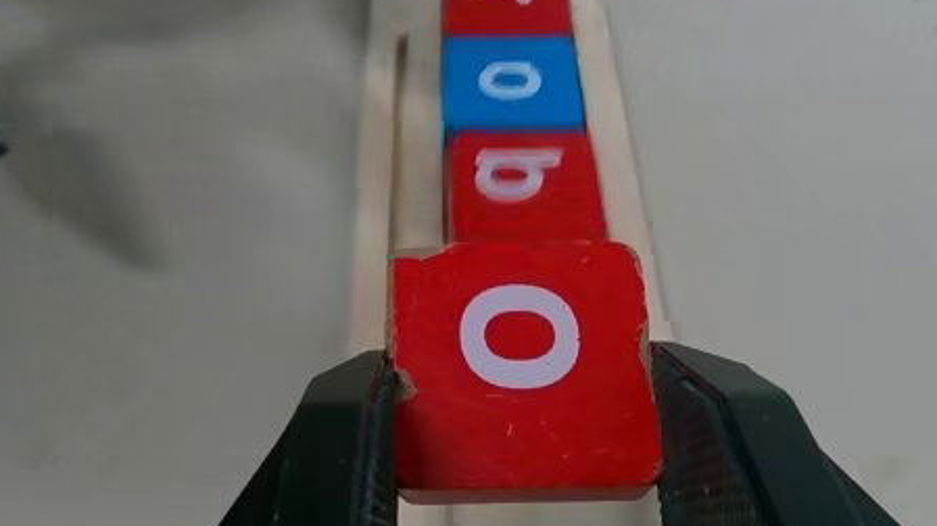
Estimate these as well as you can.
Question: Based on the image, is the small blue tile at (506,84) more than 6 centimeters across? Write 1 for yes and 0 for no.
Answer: 0

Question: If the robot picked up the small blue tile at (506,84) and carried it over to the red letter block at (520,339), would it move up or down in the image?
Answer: down

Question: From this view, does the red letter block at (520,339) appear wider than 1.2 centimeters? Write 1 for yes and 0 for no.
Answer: 1

